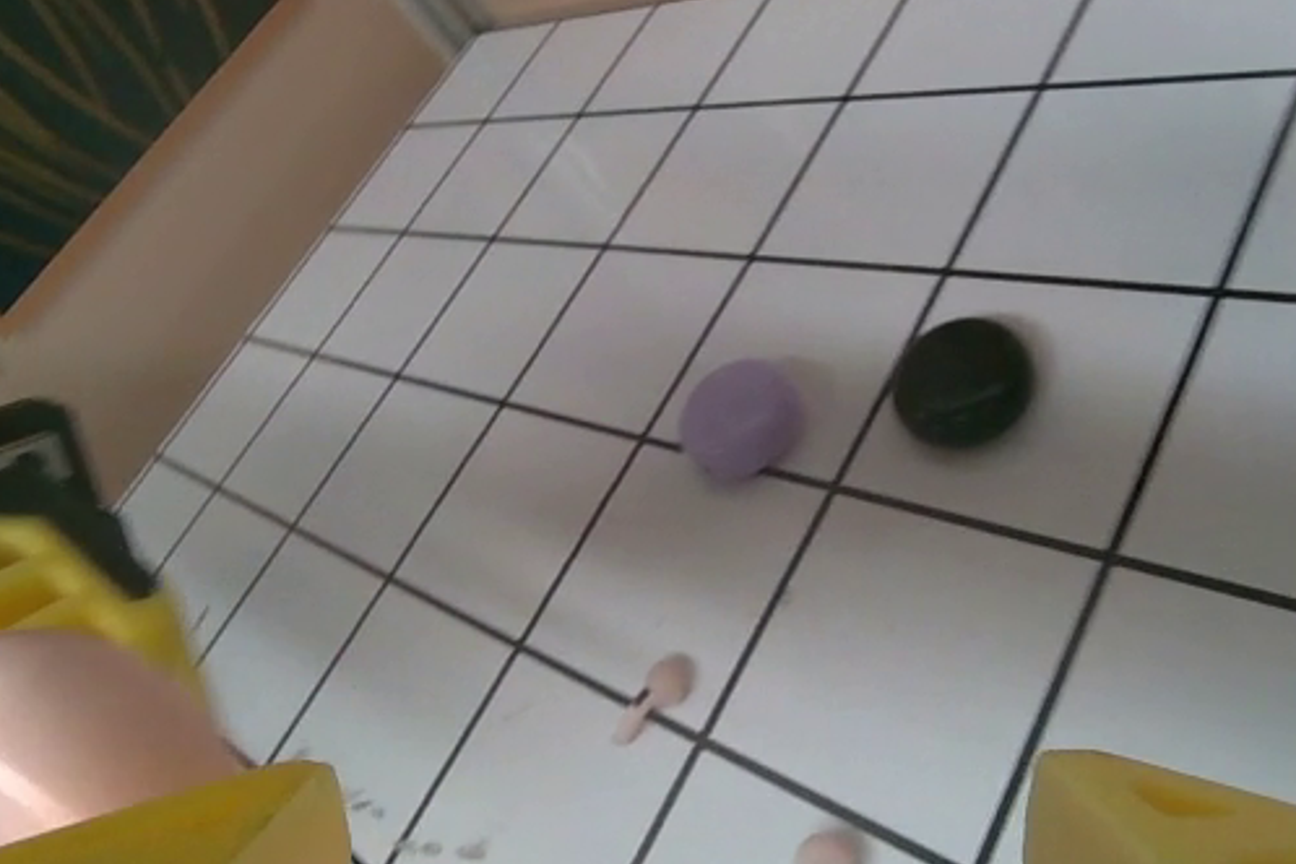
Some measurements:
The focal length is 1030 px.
To nest the black disc at pixel (966, 381) onto the purple disc at pixel (742, 422), which horizontal direction must the black disc at pixel (966, 381) move as the camera sees it: left or right? Return JSON. -> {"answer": "left"}
Suppose someone mistakenly exchanged the positions of the black disc at pixel (966, 381) and the purple disc at pixel (742, 422). Would the black disc at pixel (966, 381) end up on the left or right of the purple disc at pixel (742, 422) from this camera's view? Return JSON. -> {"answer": "left"}
